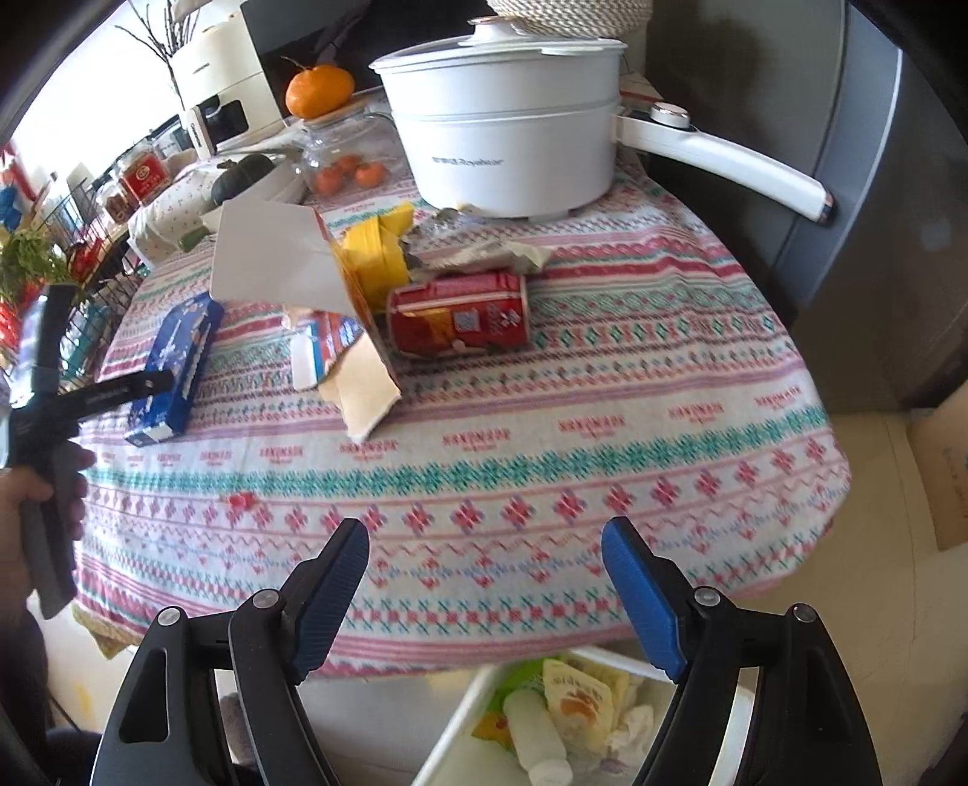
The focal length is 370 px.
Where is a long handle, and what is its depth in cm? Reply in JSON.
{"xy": [734, 162], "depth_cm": 20.0}
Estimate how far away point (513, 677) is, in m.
0.368
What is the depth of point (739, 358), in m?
0.220
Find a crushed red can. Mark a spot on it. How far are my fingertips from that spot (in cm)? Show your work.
Where the fingertips would meet: pixel (489, 527), depth ≈ 12.9 cm
Crushed red can: pixel (461, 315), depth ≈ 21.2 cm
Ahead = object depth − fingertip depth = 21.2 − 12.9 = 8.3 cm
Right of the fingertips ≈ -1.6 cm
Down from the fingertips ≈ -10.1 cm
Straight-line distance = √(ahead² + right² + down²) = √(8.3² + (-1.6)² + (-10.1)²) = 13.2 cm
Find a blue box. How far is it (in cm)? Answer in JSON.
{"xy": [186, 334], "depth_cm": 27.9}
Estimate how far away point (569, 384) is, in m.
0.231
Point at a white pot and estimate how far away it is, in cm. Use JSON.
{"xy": [509, 126], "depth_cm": 21.4}
